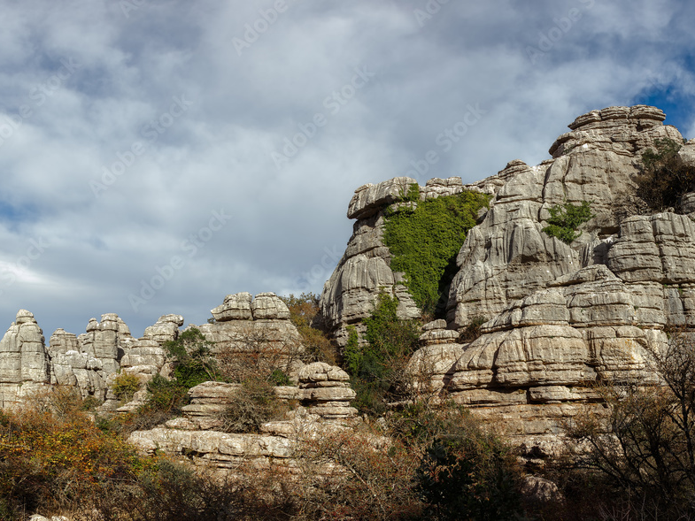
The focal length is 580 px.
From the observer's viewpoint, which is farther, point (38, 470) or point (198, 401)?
point (198, 401)

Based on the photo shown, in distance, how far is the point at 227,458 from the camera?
14501 millimetres

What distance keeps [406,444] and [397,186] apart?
18.3 metres

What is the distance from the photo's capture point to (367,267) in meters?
29.7

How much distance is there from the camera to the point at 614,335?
1971cm

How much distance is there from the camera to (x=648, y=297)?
21058 millimetres

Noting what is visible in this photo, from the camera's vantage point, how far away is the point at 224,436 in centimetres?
1494

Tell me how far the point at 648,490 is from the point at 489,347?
10.5 m

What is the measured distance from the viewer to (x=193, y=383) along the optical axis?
84.8 feet

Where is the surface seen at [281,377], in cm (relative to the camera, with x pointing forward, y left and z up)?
(2387, 270, -478)

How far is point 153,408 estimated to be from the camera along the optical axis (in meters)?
24.1

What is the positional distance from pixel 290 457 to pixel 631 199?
72.8 feet

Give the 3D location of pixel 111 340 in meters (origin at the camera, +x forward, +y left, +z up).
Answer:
(40.94, 16.33, -5.52)

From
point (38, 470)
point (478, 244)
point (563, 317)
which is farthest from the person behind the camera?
point (478, 244)

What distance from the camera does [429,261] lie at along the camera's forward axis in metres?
29.9

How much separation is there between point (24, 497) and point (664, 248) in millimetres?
22280

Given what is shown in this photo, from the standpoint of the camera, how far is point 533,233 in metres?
25.6

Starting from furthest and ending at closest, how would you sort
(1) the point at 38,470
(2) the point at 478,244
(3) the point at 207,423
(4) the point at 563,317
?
(2) the point at 478,244 → (4) the point at 563,317 → (3) the point at 207,423 → (1) the point at 38,470

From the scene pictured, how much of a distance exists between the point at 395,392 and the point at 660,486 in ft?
46.1

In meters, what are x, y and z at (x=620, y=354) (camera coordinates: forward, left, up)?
(19.18, -9.21, -3.17)

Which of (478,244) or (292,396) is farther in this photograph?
(478,244)

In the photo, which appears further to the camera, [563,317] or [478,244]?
[478,244]

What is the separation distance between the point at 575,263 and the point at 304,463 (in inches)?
668
